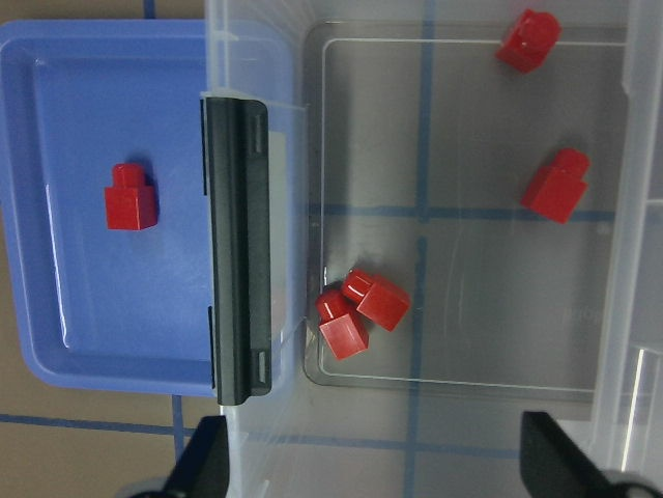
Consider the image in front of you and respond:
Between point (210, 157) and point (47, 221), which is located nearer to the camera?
point (210, 157)

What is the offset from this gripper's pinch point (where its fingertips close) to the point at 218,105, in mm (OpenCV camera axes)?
(-73, -134, 92)

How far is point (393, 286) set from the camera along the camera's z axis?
0.433 m

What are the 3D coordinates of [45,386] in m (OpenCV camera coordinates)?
(-0.302, 0.142, 0.501)

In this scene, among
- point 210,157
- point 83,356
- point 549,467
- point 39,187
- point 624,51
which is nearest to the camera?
point 549,467

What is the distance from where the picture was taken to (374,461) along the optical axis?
19.09 inches

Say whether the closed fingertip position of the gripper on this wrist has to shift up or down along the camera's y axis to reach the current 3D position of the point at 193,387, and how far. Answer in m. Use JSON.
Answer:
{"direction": "down", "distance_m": 0.073}

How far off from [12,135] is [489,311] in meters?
0.455

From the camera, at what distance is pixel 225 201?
26.4 centimetres

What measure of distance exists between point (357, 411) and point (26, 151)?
1.288 feet

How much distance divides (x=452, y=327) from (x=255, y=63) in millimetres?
288

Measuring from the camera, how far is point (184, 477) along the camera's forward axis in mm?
112

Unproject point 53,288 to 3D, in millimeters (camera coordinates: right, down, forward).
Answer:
(-277, 37, 472)

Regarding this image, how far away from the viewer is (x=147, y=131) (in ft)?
1.426

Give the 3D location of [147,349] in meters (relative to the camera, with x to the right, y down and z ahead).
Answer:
(-0.187, 0.098, 0.480)

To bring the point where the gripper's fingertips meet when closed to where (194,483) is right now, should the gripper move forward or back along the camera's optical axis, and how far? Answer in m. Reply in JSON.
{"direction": "back", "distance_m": 0.048}

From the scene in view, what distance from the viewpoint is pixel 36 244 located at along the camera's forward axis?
45.3 centimetres

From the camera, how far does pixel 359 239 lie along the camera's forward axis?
43.8cm

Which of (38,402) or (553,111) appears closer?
(553,111)

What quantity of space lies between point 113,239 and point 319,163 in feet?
0.695

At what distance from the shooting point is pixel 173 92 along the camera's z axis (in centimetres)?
42.5

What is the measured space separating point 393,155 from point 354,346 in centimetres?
17.0

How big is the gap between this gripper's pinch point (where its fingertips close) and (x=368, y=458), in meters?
0.359

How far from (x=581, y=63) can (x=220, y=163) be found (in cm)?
31.4

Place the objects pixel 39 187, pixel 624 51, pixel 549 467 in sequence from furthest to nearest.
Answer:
pixel 39 187
pixel 624 51
pixel 549 467

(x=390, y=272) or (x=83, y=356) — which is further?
(x=83, y=356)

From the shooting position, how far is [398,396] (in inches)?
18.40
